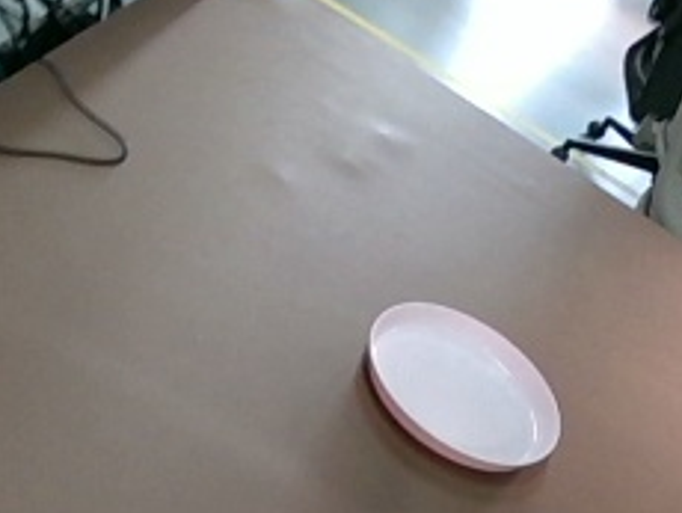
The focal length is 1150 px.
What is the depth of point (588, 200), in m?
1.53
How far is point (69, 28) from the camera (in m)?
1.17
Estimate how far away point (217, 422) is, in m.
0.84
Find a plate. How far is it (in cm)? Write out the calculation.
Location: (455, 381)
Endpoints: (368, 342), (559, 437)
Size in pixels = √((559 − 368)² + (437 − 342)²) = 213 px
True size ≈ 19.4 cm
Depth = focal length × true size / size in pixels = 1150 × 19.4 / 213 = 104.7 cm
